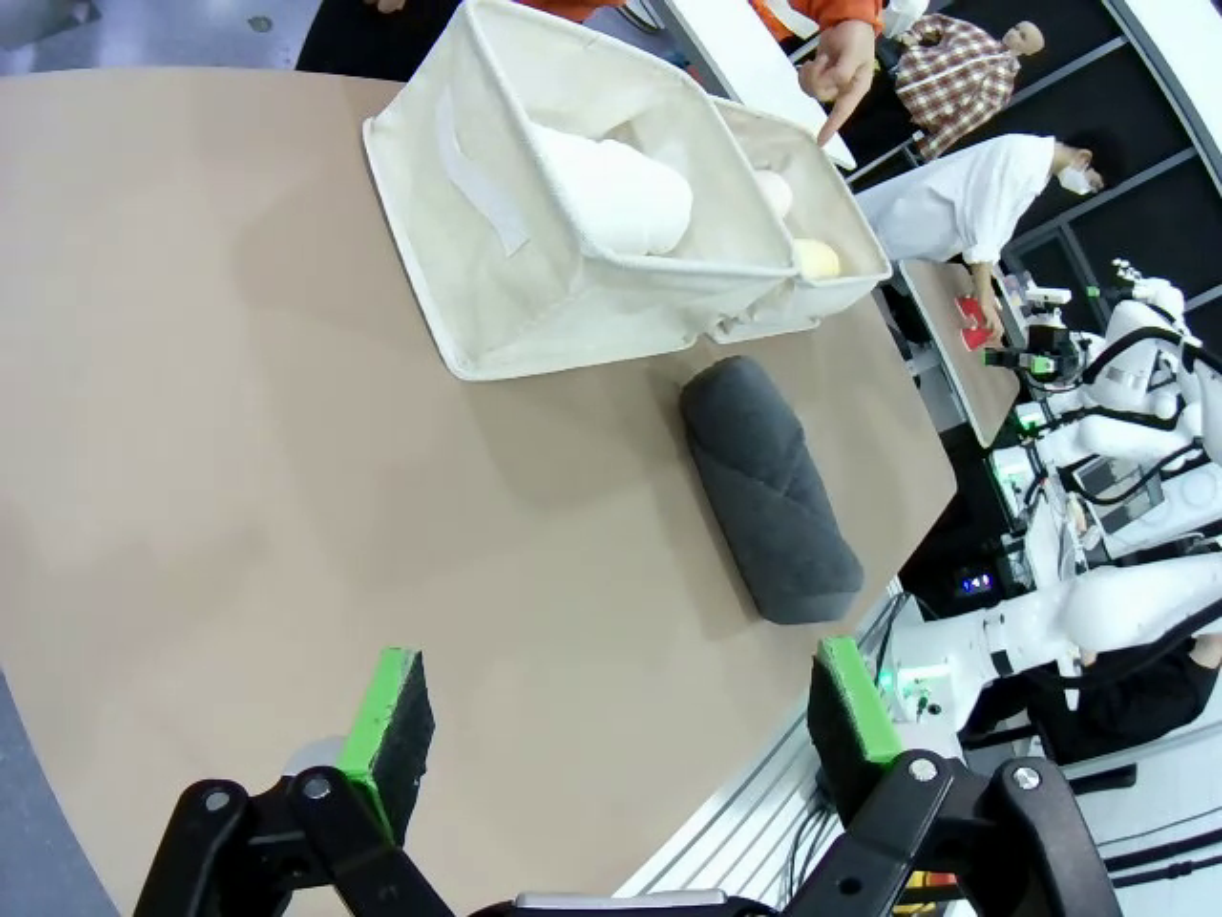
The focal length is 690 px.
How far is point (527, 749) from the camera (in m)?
0.365
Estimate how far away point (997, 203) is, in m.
1.733
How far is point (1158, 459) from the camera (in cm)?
152.1
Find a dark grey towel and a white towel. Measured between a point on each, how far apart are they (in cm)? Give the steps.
Dark grey towel: at (768, 488), depth ≈ 51.3 cm
White towel: at (621, 188), depth ≈ 49.8 cm
Offset across the image ≈ 25.3 cm
Depth offset = 51.3 − 49.8 = 1.5 cm
Distance = √(offset across the image² + depth offset²) = √(25.3² + 1.5²) = 25.3 cm
